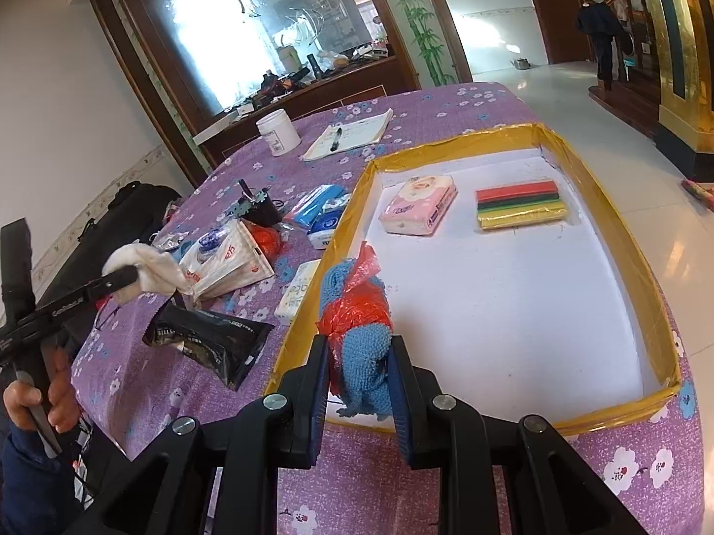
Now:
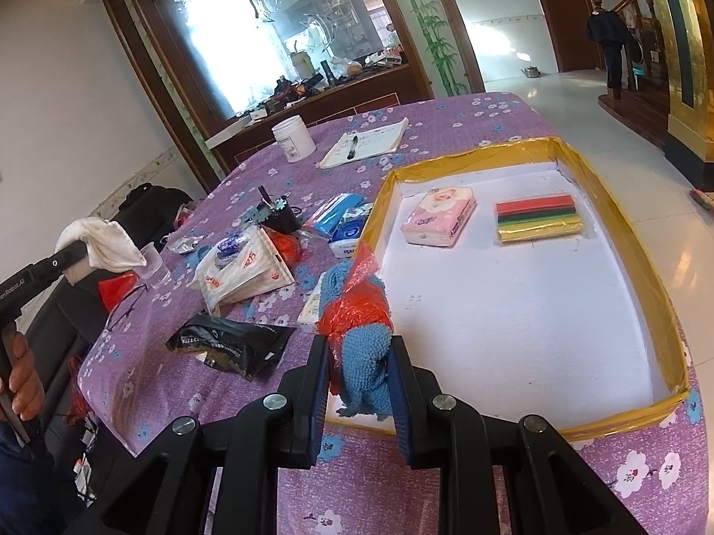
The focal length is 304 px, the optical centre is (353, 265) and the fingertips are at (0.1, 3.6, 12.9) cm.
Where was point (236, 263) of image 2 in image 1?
[216, 256]
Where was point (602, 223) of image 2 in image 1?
[587, 208]
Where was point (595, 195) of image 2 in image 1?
[579, 180]
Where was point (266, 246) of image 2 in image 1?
[245, 239]
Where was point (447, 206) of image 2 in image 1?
[425, 194]
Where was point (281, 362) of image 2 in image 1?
[260, 356]
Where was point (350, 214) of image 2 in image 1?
[329, 205]
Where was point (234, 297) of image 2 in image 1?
[215, 291]
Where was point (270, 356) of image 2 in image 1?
[253, 351]
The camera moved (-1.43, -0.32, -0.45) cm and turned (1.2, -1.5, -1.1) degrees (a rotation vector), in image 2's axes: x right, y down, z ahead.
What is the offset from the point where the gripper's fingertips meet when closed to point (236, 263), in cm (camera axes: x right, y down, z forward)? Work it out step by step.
In image 1: (216, 256)
Lens distortion: too large to triangulate
Depth ~ 35.0 cm
Right of the camera ~ -14.2 cm
Down from the camera ~ -0.2 cm
Offset = (right, down, depth) - fingertips = (-14.2, -0.2, 35.0) - (0.1, 3.6, 12.9) = (-14.3, -3.8, 22.1) cm
Between the fingers? no
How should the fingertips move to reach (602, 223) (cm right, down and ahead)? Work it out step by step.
In image 1: (587, 208)
Lens distortion: too large to triangulate
Depth ~ 20.3 cm
Right of the camera ~ 22.5 cm
Down from the camera ~ -3.8 cm
Offset = (right, down, depth) - fingertips = (22.5, -3.8, 20.3) - (0.1, 3.6, 12.9) = (22.4, -7.4, 7.4) cm
Between the fingers? no
